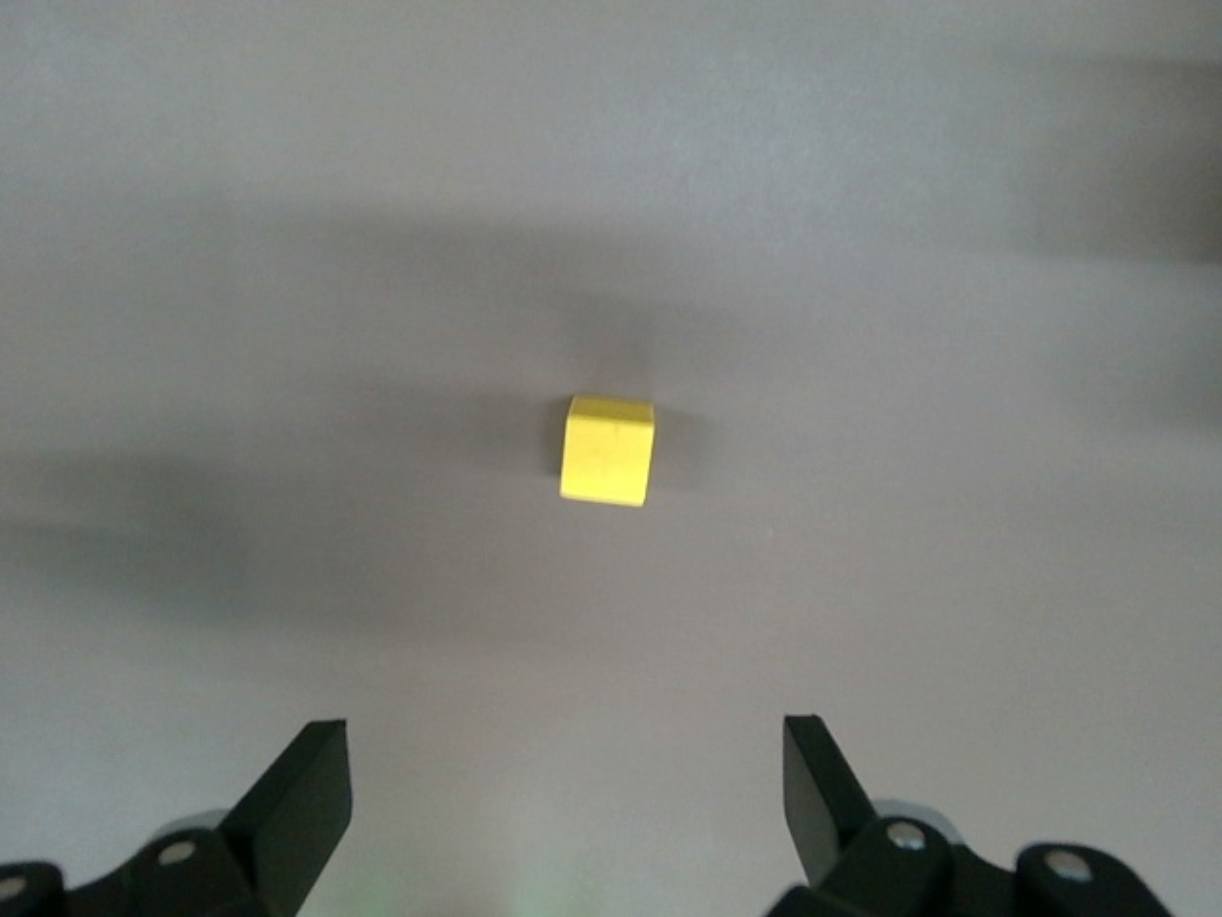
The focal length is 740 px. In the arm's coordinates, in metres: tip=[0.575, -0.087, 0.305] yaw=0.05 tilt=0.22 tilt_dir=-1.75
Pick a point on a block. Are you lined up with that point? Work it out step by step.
Block: at (606, 451)
Spot straight below the gripper: (615, 408)
Gap right in the image ≈ -0.004 m
Gap up in the image ≈ -0.022 m
Image right, in the arm's axes = (cos(yaw), sin(yaw)) = (cos(0.05), sin(0.05)) = (0.999, 0.050)
Image up, in the arm's axes = (-sin(yaw), cos(yaw)) = (-0.050, 0.999)
Move = gap right * image right + gap up * image up = -0.004 * (0.999, 0.050) + (-0.022) * (-0.050, 0.999) = (-0.003, -0.022) m
Target = tip + move = (0.575, -0.087) + (-0.003, -0.022) = (0.572, -0.109) m
Distance to move = sqrt((-0.003)^2 + (-0.022)^2) = 0.022 m
Lined up (within 0.02 m)? 0.022 >= 0.02, so no
